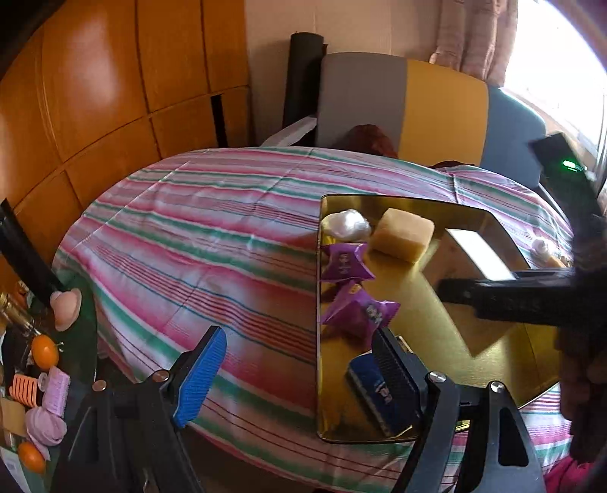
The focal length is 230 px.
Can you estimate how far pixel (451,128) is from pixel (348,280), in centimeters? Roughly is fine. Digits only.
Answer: 95
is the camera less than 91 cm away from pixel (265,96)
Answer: no
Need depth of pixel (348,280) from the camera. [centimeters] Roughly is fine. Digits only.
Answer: 23
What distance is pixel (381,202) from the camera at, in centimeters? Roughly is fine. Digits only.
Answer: 30
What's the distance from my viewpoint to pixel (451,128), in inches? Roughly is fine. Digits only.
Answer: 27
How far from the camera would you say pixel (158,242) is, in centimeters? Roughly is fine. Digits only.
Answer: 33
